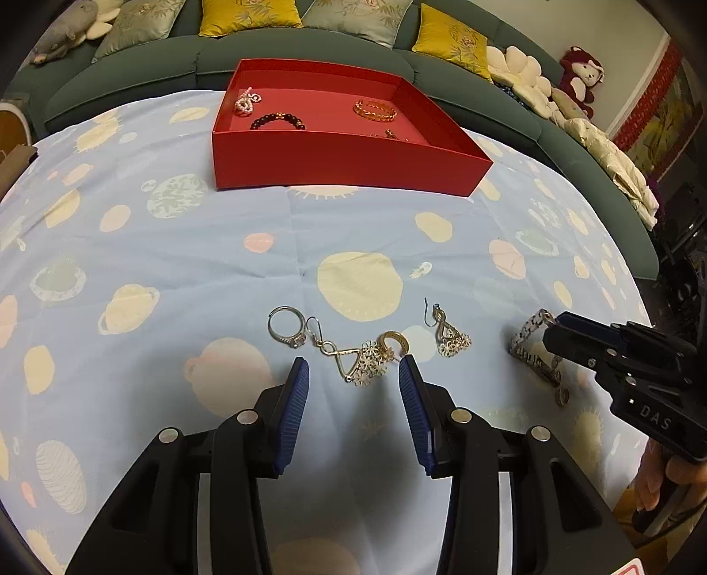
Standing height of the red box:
5.0 cm
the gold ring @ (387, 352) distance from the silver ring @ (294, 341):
5.1 cm
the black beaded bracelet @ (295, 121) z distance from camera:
24.2 cm
